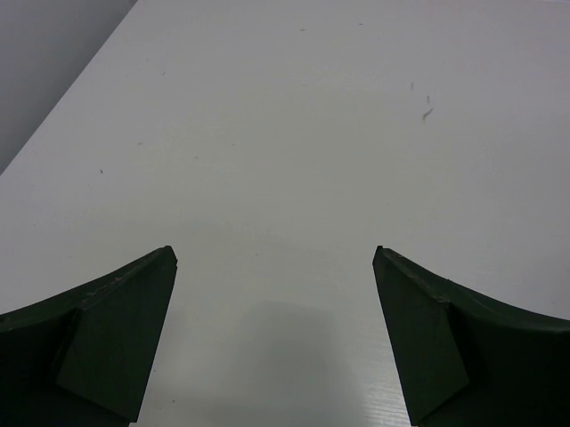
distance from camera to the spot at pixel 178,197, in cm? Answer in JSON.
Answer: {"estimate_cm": 27.3}
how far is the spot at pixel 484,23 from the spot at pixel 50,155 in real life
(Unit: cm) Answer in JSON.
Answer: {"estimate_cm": 46.5}
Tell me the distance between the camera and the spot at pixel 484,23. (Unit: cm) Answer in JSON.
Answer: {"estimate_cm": 38.6}
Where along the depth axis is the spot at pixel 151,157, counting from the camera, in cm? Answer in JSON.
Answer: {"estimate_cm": 29.8}
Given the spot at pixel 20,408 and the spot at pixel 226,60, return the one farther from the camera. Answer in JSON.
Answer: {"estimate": "spot at pixel 226,60"}
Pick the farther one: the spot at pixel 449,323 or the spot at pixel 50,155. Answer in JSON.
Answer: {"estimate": "spot at pixel 50,155"}
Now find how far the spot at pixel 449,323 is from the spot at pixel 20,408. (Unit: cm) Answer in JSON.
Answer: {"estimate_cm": 9.2}
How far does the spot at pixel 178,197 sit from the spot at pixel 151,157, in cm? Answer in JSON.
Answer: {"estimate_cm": 5.4}
